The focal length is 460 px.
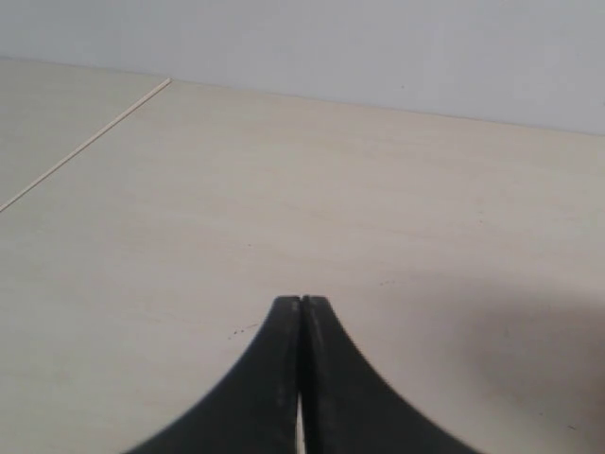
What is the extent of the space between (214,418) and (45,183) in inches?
19.12

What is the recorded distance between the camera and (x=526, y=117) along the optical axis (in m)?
0.642

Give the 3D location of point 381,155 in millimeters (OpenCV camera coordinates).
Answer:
(97, -60, 556)

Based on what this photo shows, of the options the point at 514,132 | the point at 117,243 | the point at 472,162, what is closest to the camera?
the point at 117,243

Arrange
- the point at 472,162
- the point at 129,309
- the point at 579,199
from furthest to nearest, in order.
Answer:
the point at 472,162, the point at 579,199, the point at 129,309

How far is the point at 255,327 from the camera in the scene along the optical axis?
1.113 feet

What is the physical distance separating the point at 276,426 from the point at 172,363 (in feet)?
0.894

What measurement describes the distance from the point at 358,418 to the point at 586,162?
1.978ft

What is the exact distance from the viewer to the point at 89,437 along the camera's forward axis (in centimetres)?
27.2

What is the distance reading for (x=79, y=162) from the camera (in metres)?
0.517

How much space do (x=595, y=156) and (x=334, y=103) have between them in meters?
0.340

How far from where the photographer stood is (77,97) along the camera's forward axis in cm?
65.5

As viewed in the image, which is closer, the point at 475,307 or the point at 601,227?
the point at 475,307

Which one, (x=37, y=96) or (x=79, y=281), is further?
(x=37, y=96)

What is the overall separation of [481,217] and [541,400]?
19.9cm

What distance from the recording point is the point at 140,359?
0.315m

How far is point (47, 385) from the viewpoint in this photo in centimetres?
29.7

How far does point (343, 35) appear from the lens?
63.1cm

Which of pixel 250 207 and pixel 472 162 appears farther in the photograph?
pixel 472 162

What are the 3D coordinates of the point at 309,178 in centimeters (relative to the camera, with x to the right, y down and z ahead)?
(1.0, -3.0, 50.8)

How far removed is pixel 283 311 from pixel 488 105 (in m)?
0.622

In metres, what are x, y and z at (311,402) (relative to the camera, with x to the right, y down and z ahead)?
(0.002, 0.036, 0.085)

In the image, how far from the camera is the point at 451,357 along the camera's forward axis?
0.325 metres
